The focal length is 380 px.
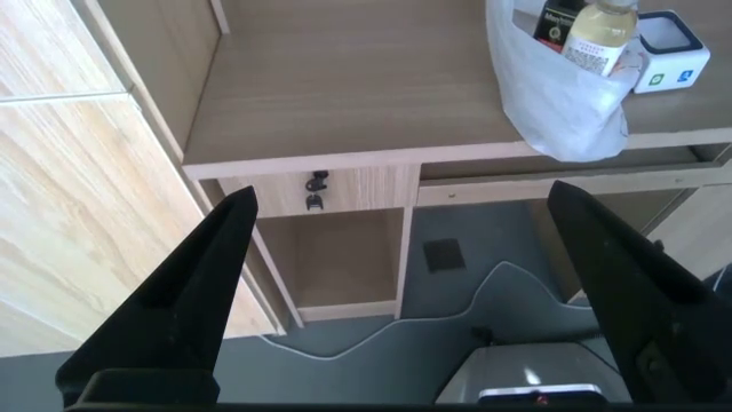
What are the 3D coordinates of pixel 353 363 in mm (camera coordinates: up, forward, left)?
(-393, 994, 21)

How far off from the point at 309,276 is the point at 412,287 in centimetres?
31.1

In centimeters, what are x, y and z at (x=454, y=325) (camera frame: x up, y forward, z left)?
(-30.8, 104.3, -25.8)

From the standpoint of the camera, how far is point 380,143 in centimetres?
49.9

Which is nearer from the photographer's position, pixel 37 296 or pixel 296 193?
pixel 296 193

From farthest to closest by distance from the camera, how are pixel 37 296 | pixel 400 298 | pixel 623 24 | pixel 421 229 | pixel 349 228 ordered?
pixel 421 229 → pixel 349 228 → pixel 400 298 → pixel 37 296 → pixel 623 24

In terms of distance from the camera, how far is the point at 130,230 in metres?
0.57

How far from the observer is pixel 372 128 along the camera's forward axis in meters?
0.52

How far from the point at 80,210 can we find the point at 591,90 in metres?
0.67

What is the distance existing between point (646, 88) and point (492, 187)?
0.26 metres

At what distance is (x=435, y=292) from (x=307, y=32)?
2.511ft

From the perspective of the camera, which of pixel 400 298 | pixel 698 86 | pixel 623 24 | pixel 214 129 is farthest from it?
pixel 400 298

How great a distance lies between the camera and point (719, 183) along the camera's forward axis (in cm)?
63.1

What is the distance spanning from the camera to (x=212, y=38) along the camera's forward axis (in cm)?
63.1

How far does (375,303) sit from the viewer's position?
971 mm

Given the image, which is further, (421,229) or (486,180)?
(421,229)

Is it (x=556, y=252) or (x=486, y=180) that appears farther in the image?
(x=556, y=252)

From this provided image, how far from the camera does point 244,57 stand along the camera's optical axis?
24.67 inches

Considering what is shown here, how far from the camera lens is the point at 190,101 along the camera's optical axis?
0.52 metres

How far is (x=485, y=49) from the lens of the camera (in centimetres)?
63.2

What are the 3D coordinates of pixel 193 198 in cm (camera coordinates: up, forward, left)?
(2.3, 52.7, 23.6)

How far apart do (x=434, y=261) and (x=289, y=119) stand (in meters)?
0.75

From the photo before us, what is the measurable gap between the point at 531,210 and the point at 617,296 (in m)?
1.26
